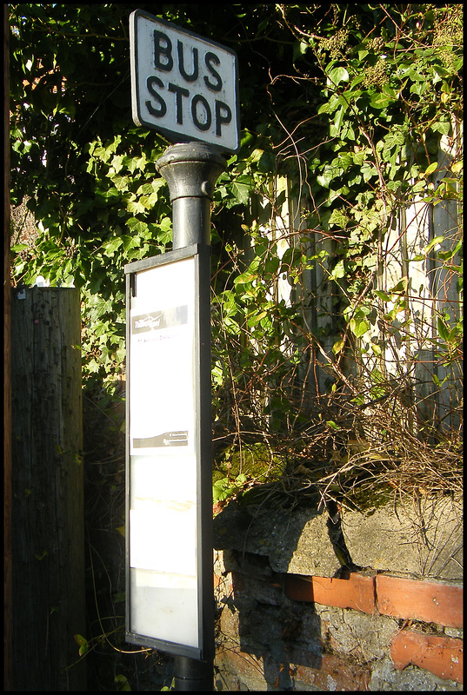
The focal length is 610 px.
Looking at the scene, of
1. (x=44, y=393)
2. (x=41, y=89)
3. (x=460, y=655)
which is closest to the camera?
(x=460, y=655)

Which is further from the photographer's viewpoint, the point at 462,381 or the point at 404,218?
the point at 404,218

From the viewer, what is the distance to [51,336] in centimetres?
339

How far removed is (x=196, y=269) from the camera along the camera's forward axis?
2.33m

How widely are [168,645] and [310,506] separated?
3.18 ft

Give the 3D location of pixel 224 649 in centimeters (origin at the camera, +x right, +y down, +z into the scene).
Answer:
(-4, 146, 292)

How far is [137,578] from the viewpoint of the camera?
2.46 meters

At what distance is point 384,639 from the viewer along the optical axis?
8.16ft

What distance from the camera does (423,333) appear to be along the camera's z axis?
3.24 meters

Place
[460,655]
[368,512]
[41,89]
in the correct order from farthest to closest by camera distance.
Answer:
[41,89] → [368,512] → [460,655]

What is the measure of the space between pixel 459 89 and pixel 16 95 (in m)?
2.88

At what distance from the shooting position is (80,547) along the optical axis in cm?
331

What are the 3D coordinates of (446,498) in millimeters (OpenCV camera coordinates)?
(947, 670, 2689)

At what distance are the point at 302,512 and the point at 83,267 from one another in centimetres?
236

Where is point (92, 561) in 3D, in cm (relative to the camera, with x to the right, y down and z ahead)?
(-81, 124, 350)

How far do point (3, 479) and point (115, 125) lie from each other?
2.68 m

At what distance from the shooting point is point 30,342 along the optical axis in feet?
11.1

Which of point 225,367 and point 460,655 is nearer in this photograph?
point 460,655

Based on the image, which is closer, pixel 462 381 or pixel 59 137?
pixel 462 381

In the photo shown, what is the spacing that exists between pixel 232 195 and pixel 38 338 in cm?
150

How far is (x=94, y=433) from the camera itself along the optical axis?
12.5 ft

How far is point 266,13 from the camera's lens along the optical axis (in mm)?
3838

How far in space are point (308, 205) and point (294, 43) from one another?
0.99 metres
